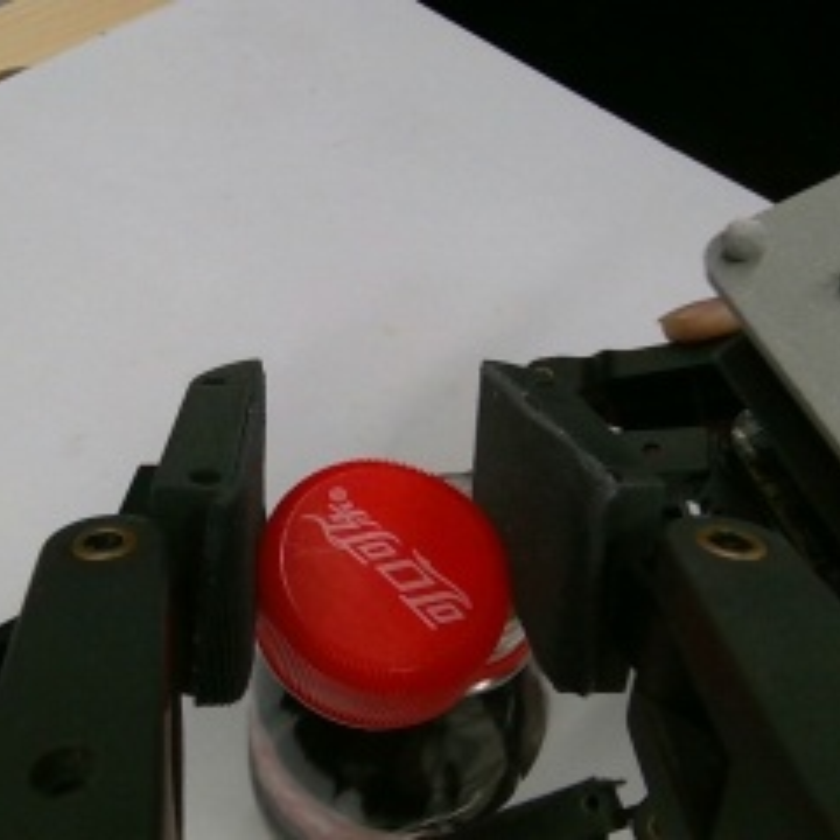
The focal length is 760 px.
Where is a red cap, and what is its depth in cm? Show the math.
Pixel: (383, 586)
Endpoints: (354, 460), (407, 724)
Apparent size = √((407 − 354)² + (724 − 460)²) = 269 px
Real size ≈ 2.9 cm
Depth = focal length × real size ÷ apparent size = 760 × 2.9 ÷ 269 = 8.2 cm
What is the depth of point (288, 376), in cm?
34.2
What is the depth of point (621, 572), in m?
0.076
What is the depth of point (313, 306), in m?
0.365
